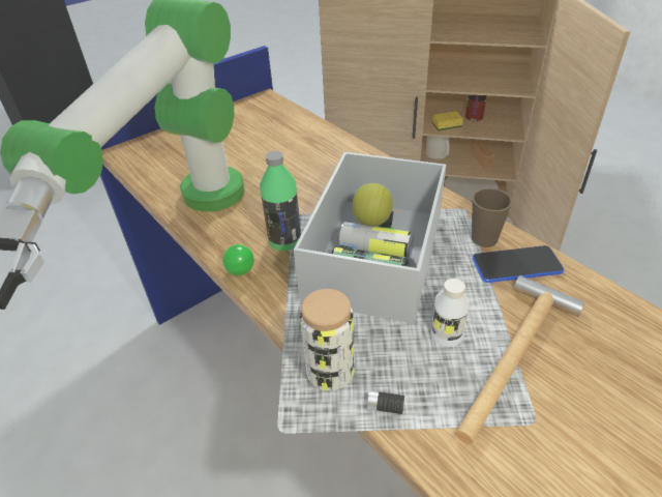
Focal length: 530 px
- Let me know the depth of the bottle seen at <450, 314>.
- 78.8cm
- Who's closer to the camera, the jar seen at <328, 339> or the spot at pixel <109, 347>?
- the jar seen at <328, 339>
- Farther one, the spot at pixel <290, 244> or the spot at pixel <131, 354>?
- the spot at pixel <131, 354>
- How far off is the spot at pixel <464, 11> from whoever took this picture?
- 190.3cm
- If you measured from the camera, how much farther would the spot at pixel <167, 21> be than the spot at pixel <306, 348>?
- 18.6cm
- Depth reading at the spot at pixel <236, 193>?
- 112.9cm
